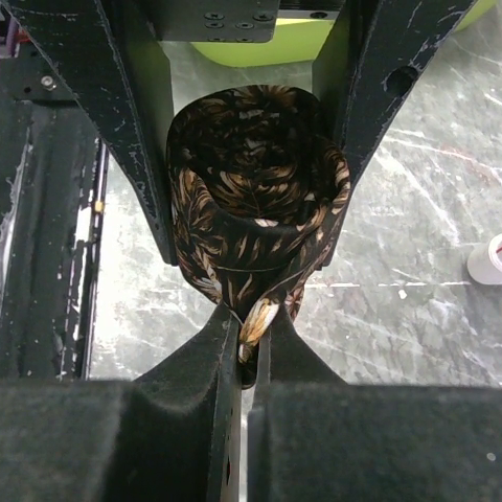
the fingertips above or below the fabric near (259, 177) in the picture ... below
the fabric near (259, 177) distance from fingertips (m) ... 0.04
